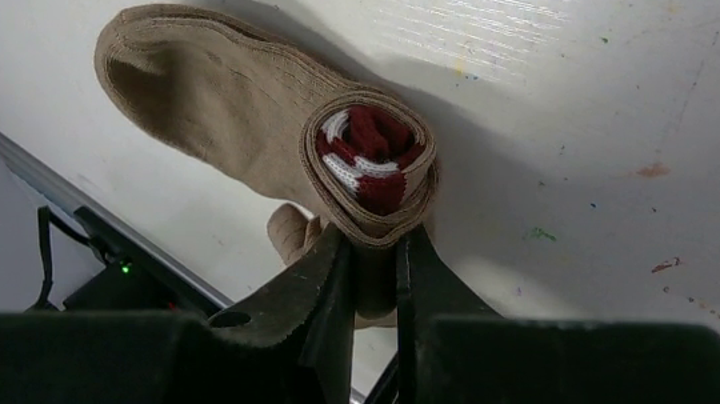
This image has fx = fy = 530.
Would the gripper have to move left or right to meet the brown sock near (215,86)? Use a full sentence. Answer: The brown sock near (215,86) is positioned to the gripper's left.
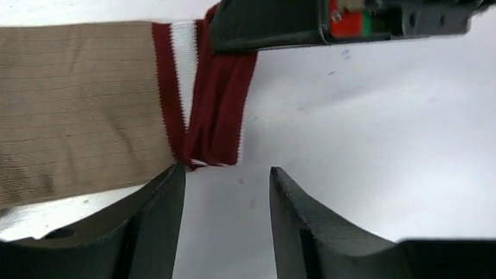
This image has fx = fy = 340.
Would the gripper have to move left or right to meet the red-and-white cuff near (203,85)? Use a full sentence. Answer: The red-and-white cuff near (203,85) is positioned to the gripper's left.
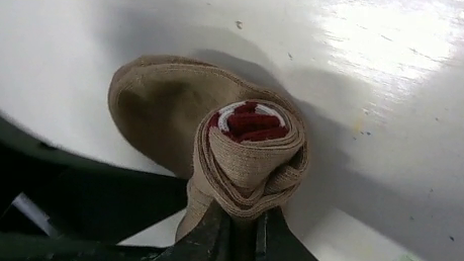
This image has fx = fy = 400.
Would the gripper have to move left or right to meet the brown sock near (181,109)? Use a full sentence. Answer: The brown sock near (181,109) is positioned to the gripper's left.
